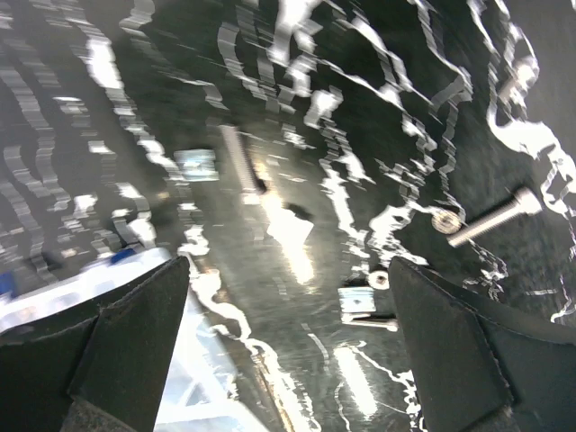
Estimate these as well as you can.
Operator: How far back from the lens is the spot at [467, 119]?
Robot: About 17.8 cm.
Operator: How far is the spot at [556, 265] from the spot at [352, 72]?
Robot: About 15.7 cm.
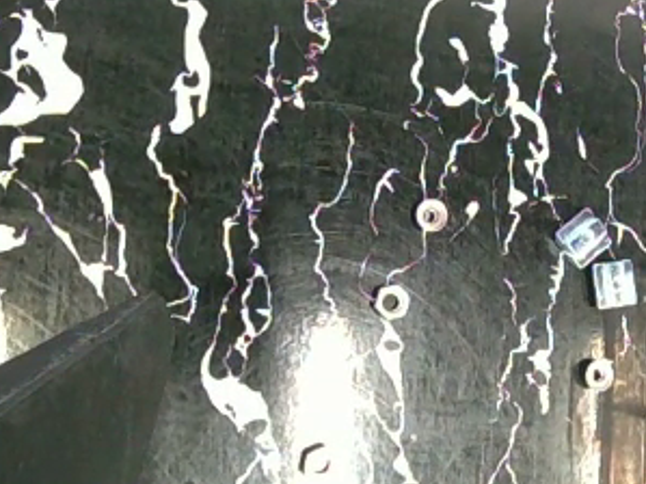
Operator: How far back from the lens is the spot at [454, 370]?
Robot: About 34.4 cm.
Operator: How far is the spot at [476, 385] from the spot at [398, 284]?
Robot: About 5.4 cm.
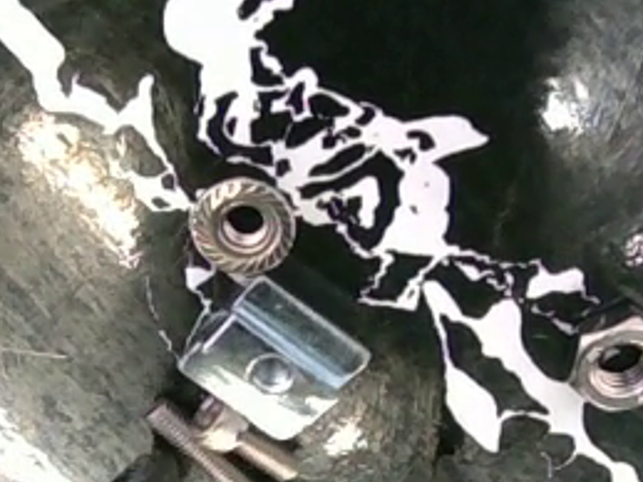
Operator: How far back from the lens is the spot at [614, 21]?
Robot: About 12.0 cm.
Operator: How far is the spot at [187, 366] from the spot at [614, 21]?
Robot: About 7.1 cm.
